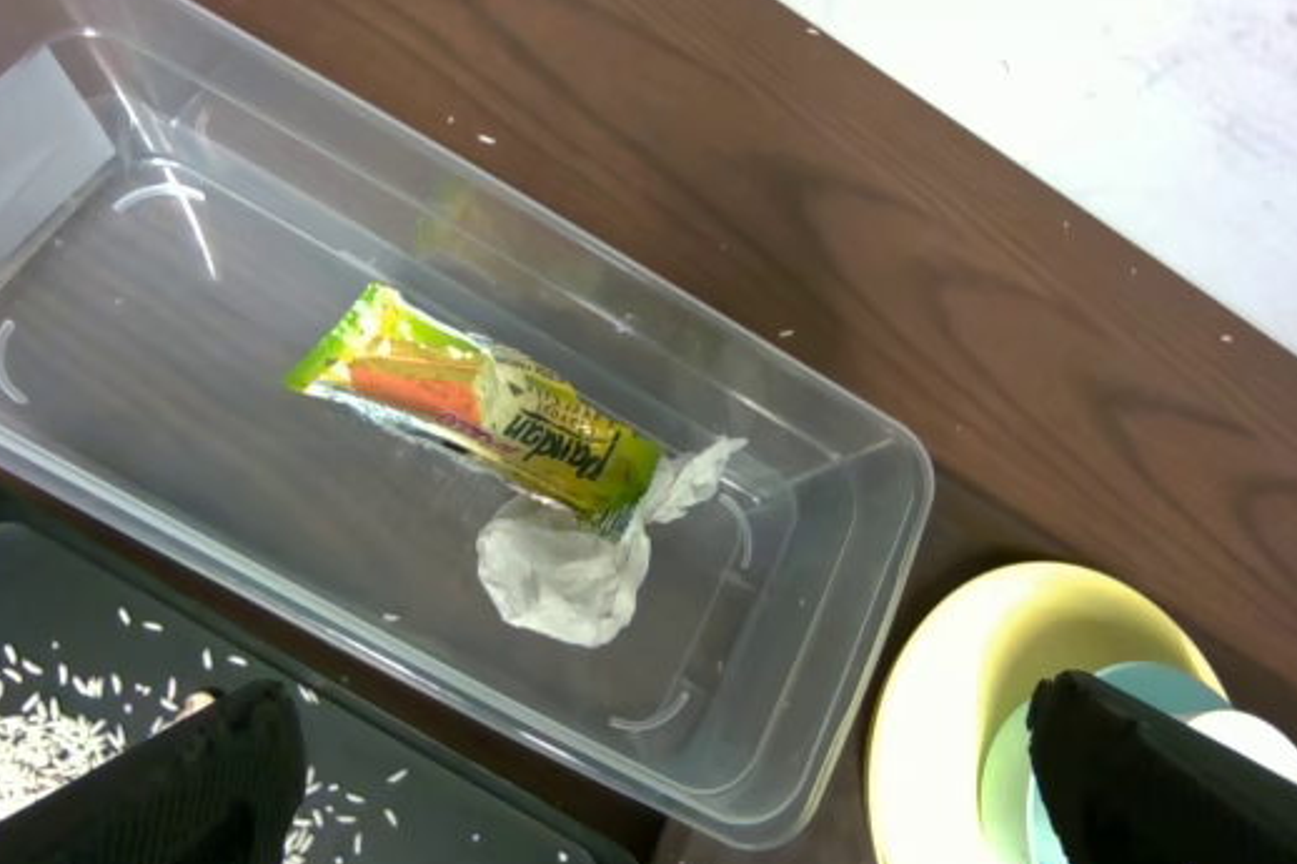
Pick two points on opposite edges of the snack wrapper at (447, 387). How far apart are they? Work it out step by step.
Real span: about 13.5 cm
Edge pixels: (330, 332), (649, 484)
Span in pixels = sqrt((649 - 330)^2 + (484 - 332)^2) = 353 px
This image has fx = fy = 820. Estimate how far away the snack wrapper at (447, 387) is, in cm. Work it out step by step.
Distance from the camera = focal length * real span / span in pixels = 820 * 13.5 / 353 = 31.4 cm
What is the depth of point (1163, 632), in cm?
36.2
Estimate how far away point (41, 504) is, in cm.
27.8
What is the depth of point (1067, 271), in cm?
43.4
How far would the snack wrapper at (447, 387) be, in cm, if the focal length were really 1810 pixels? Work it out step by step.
Distance from the camera = focal length * real span / span in pixels = 1810 * 13.5 / 353 = 69.2 cm
